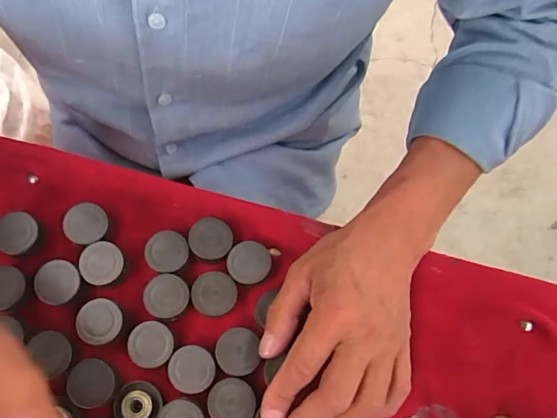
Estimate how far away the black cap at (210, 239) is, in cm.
33.0
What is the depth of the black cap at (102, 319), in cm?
30.9
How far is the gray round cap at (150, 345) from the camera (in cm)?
30.8
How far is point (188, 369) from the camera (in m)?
0.297
